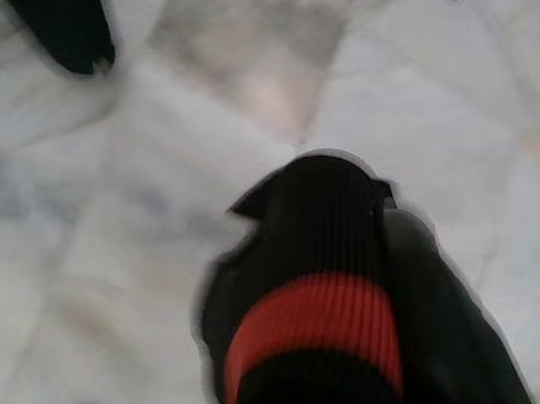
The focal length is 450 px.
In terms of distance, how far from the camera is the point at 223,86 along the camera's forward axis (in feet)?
2.433

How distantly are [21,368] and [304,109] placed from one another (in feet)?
1.862

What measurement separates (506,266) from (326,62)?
436mm

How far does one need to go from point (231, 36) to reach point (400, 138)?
0.335m

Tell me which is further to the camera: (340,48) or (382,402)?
(340,48)

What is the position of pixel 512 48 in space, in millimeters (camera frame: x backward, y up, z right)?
(-783, 278, 438)

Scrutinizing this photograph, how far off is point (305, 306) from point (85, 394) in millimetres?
669

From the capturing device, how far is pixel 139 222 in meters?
0.693

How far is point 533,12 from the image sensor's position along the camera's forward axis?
0.799 metres

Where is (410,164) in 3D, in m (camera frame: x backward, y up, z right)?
(-0.709, 0.061, 0.225)

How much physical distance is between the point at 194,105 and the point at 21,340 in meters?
0.432

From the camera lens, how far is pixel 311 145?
715 millimetres

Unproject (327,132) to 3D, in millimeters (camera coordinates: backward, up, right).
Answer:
(-719, 111, 94)

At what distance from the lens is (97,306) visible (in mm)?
668

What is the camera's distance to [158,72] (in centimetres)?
75.2

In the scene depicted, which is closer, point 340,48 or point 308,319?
point 308,319

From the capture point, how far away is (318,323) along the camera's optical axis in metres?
0.079

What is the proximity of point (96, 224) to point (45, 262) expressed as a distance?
0.302ft

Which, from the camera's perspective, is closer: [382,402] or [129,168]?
[382,402]

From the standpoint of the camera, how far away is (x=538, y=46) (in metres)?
0.787

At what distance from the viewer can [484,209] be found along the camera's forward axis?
0.701m
